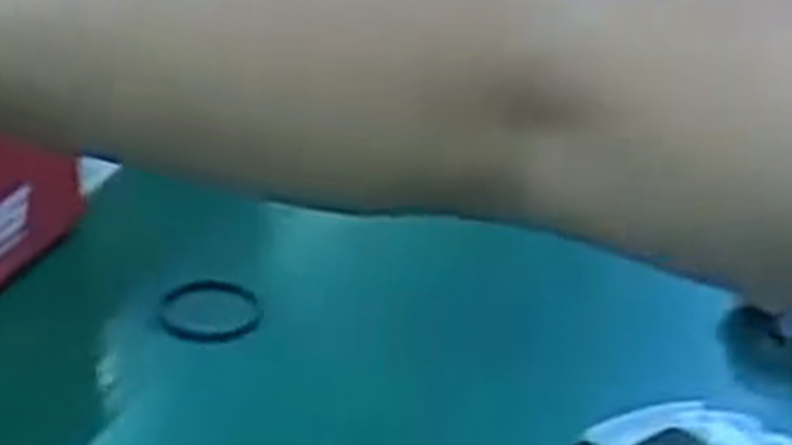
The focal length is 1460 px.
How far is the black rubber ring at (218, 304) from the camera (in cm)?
51.8
